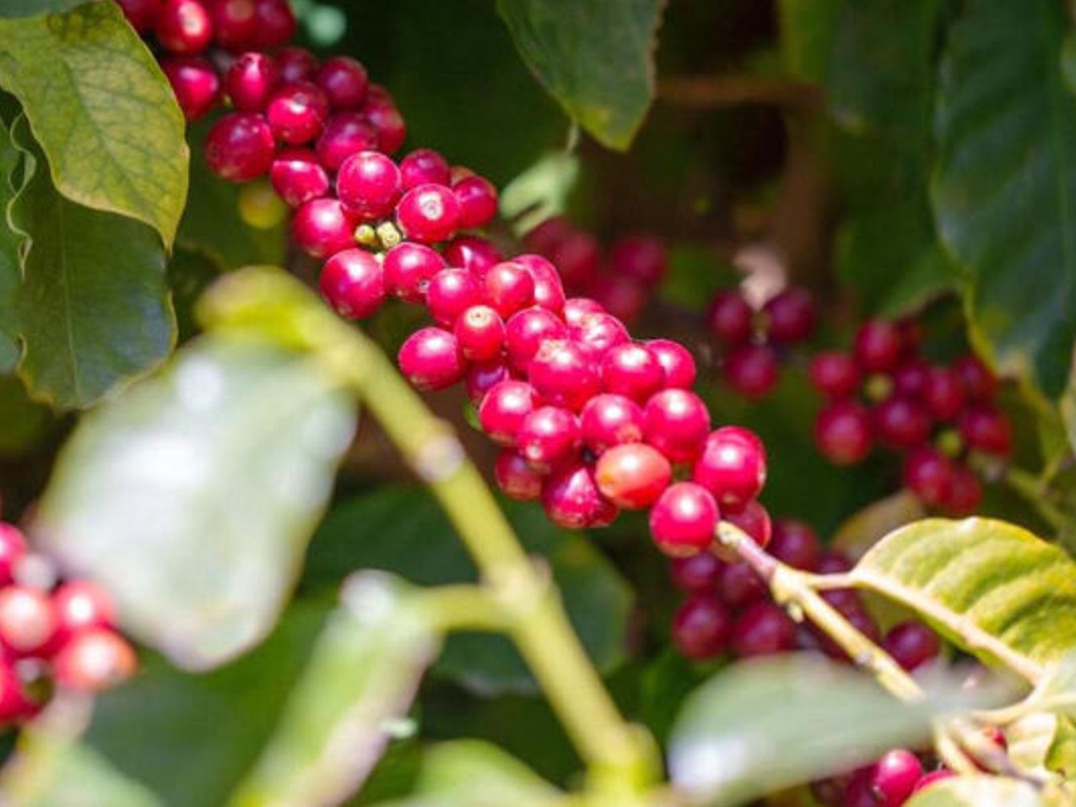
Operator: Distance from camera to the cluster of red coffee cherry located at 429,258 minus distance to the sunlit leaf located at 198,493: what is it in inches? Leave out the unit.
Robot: 4.5
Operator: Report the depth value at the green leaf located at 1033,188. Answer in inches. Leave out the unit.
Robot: 25.8
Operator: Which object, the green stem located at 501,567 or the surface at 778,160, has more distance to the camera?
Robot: surface at 778,160
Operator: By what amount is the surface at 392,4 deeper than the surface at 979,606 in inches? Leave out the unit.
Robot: 6.0
